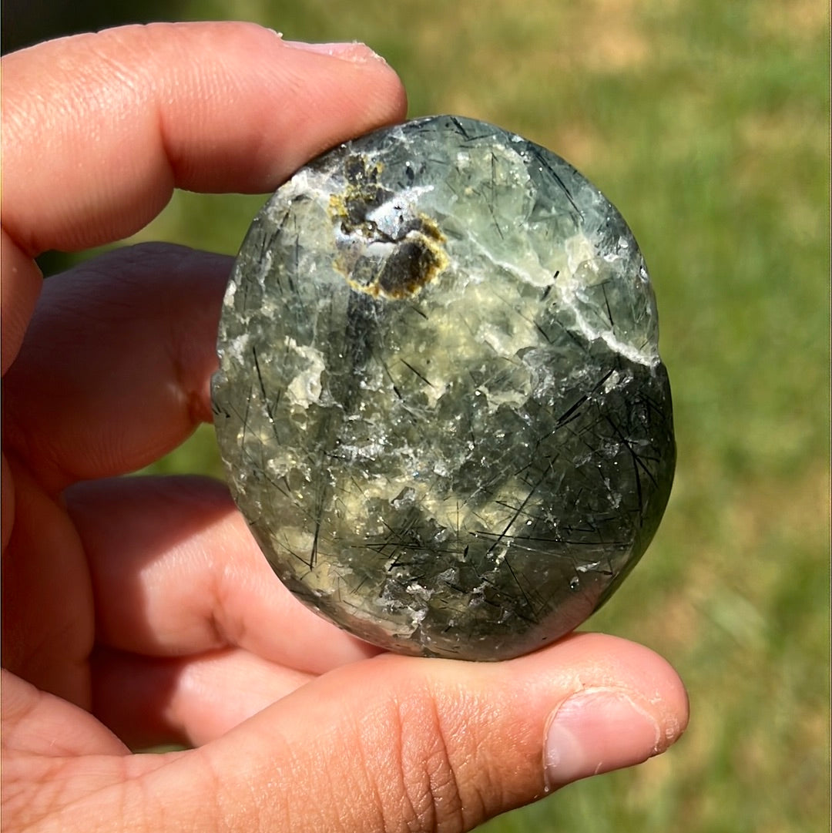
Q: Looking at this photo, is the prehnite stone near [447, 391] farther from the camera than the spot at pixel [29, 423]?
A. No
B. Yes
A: A.
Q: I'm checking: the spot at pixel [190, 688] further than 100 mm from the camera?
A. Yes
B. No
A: A.
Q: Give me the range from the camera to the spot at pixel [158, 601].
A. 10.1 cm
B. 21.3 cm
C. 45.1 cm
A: B.
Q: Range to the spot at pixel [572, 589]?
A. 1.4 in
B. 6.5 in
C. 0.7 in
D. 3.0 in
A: B.
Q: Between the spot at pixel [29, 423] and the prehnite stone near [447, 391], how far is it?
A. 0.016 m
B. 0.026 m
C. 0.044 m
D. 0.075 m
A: D.
